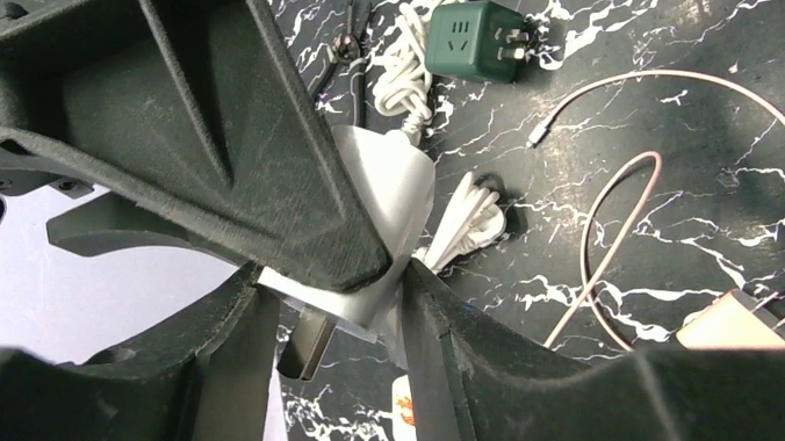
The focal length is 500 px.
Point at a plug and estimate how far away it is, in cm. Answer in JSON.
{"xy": [477, 41], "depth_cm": 38.7}
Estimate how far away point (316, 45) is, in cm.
64.5
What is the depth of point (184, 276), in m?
0.72
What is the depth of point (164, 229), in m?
0.16
